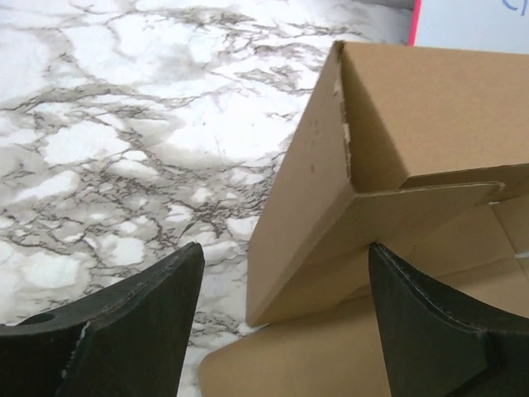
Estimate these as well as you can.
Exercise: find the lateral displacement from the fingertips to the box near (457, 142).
It comes to 0.058 metres right.
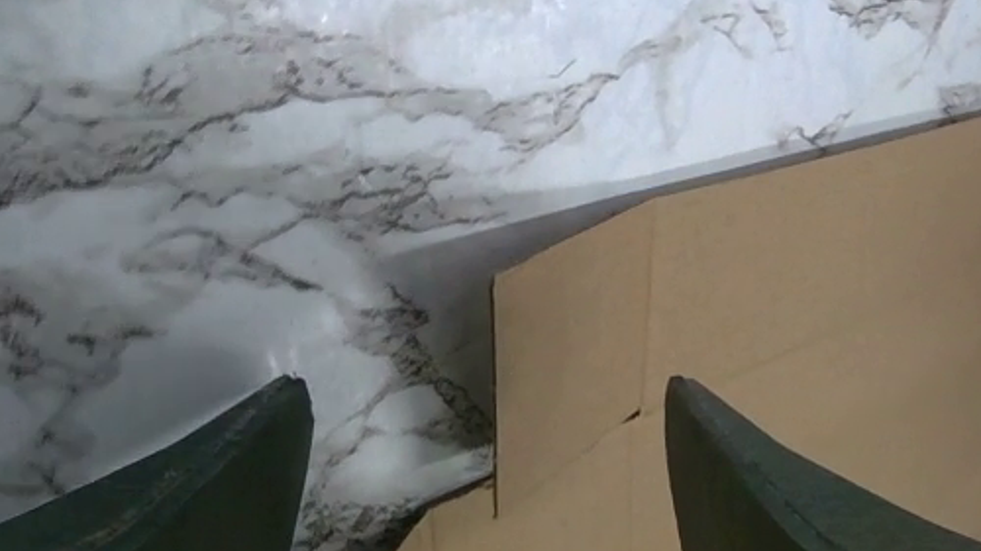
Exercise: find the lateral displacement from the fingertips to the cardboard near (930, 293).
It comes to 0.152 metres right.
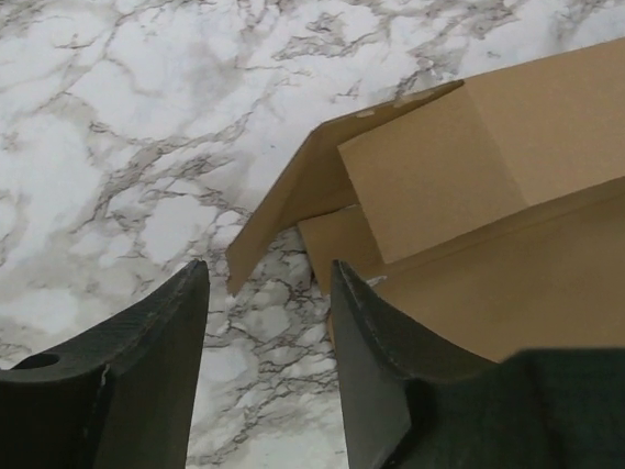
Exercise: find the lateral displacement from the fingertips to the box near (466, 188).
It comes to 0.076 metres right.
